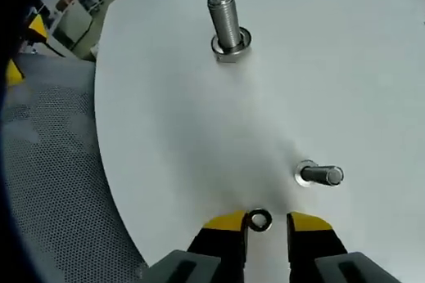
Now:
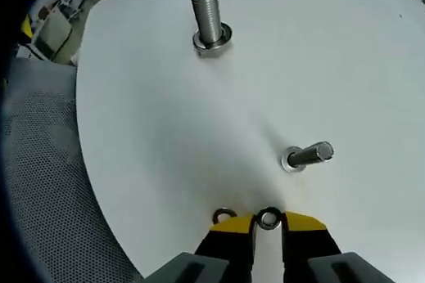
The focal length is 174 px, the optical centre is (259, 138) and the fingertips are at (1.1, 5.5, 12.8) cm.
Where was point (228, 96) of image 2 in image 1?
[246, 105]
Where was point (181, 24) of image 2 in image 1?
[199, 26]
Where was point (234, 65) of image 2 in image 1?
[253, 73]
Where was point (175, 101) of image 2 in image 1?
[192, 105]
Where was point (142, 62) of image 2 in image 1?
[159, 62]
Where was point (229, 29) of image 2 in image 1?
[249, 34]
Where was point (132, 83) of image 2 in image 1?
[149, 83]
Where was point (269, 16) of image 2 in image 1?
[290, 22]
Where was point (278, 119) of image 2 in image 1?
[293, 131]
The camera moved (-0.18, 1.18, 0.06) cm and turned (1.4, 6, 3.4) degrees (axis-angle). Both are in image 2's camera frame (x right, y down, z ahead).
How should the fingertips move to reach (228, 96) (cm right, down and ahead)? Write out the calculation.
In image 1: (246, 105)
Lens distortion: small
Without the rotation = (246, 105) rotated by (-1.4, -6, -3.4) degrees = (226, 110)
Shift in y = 110 - 96 = 14 px
Pixels from centre = 110 - 138 = -28 px
Depth = (focal length * move down - pixels from centre * move ahead) / shift = (174 * 1.18 - (-28) * 0.06) / 14 = (205.32 - (-1.68)) / 14 = 207 / 14 = 14.8 cm
Right of the camera = (x - centre x) * depth / focal length = (228 - 259) * 14.8 / 174 = -2.6 cm
Down from the camera = (y - centre y) * depth / focal length = (96 - 138) * 14.8 / 174 = -3.6 cm
From the fingertips = (right, down, depth) - fingertips = (-2.6, -3.6, 14.8) - (1.1, 5.5, 12.8) = (-3.7, -9.1, 2.0) cm
Between the fingers? no
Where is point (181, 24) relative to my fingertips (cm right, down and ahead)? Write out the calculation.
In image 1: (199, 26)
Lens distortion: too large to triangulate
Depth ≈ 15.7 cm
Right of the camera ≈ -9.2 cm
Down from the camera ≈ -13.4 cm
From the fingertips = (right, down, depth) - fingertips = (-9.2, -13.4, 15.7) - (1.1, 5.5, 12.8) = (-10.3, -18.9, 2.9) cm
Between the fingers? no
